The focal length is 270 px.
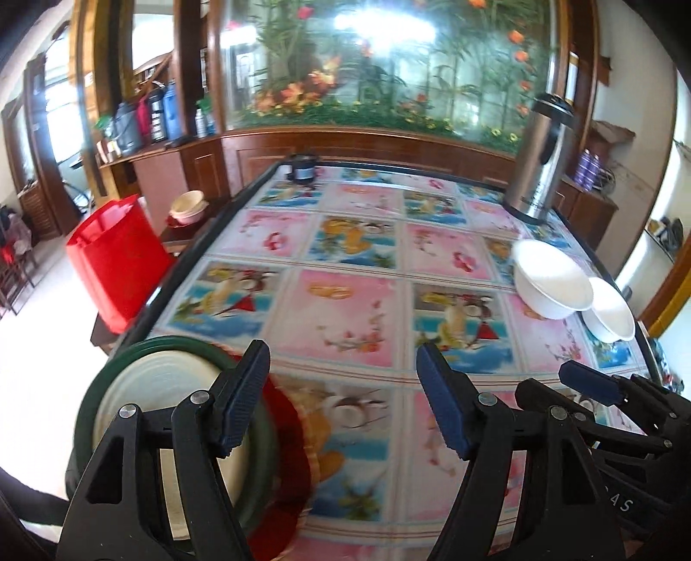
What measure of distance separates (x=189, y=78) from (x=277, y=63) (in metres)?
0.53

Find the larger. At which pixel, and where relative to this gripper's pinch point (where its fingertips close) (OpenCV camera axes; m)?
(553, 281), offset (0.341, -0.038, 0.201)

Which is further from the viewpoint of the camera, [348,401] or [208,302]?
[208,302]

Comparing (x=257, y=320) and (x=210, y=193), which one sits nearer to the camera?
(x=257, y=320)

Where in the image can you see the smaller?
[611,313]

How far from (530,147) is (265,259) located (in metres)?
0.57

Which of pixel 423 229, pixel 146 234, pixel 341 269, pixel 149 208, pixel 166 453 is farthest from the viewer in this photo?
pixel 149 208

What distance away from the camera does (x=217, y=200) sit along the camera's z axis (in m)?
1.09

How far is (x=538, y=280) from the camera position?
344 mm

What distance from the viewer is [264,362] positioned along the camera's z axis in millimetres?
106

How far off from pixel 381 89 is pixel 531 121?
920mm

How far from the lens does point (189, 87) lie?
3.275 ft

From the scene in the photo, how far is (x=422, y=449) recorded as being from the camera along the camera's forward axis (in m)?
0.19

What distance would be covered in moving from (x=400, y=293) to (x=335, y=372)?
0.435 ft

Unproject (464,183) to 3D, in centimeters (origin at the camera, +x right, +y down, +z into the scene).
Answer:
(32.2, -26.3, 61.8)

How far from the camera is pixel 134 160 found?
1.09 m

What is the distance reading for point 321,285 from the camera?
331 millimetres

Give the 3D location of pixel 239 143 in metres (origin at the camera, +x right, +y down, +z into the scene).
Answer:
(-0.545, -0.741, 1.209)

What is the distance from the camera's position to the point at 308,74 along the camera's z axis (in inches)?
38.62
